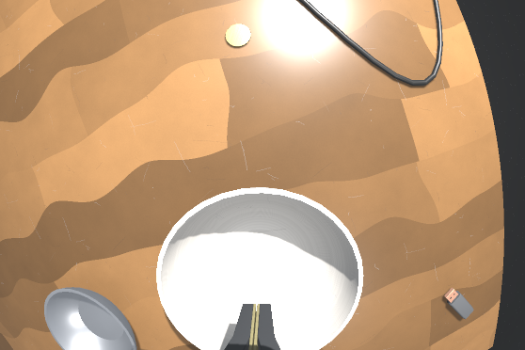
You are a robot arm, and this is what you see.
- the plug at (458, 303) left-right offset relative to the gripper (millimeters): right 200
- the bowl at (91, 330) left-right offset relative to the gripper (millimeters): left 180
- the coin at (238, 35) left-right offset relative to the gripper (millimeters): left 16
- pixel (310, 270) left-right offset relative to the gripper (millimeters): right 38
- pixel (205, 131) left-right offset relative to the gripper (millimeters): left 40
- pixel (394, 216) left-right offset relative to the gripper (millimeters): right 109
